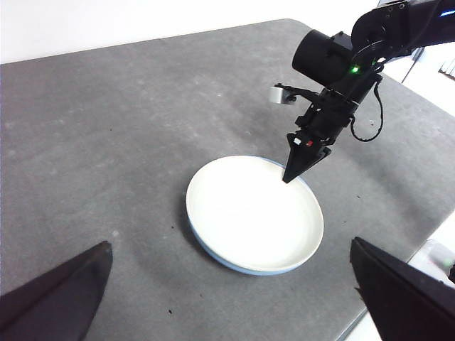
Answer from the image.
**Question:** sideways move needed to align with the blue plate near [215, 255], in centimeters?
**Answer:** Left: 2.5 cm

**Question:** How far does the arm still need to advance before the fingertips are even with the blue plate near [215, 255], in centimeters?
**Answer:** Approx. 25.8 cm

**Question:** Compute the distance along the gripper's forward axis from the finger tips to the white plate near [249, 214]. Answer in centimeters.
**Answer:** Approx. 33.5 cm

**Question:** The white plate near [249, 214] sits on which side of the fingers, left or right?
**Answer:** Right

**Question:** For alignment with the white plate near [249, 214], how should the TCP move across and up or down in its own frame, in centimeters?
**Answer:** Right: 2.4 cm; down: 16.5 cm

